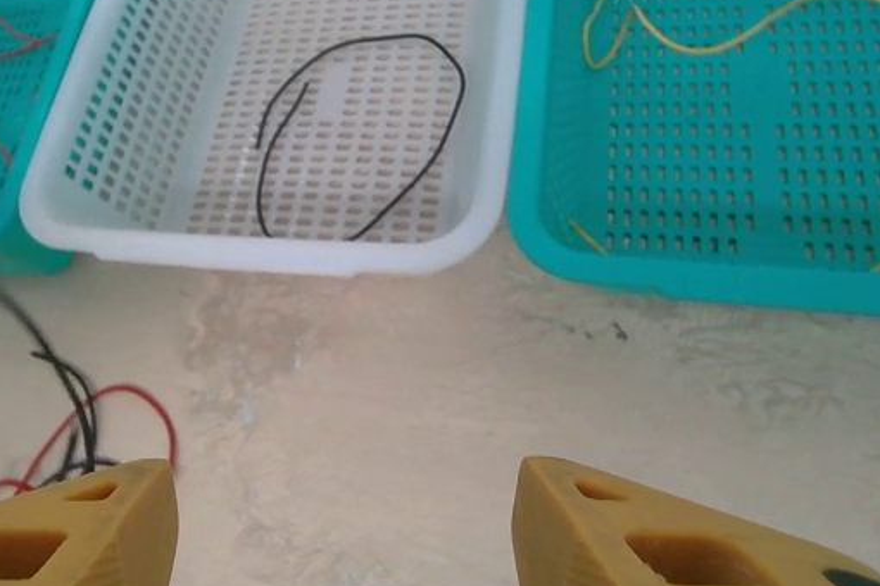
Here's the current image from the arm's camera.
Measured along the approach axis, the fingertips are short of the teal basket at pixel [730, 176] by 29.9 cm.
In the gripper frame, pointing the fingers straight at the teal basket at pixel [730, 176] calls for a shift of 22.0 cm right and 6.7 cm down.
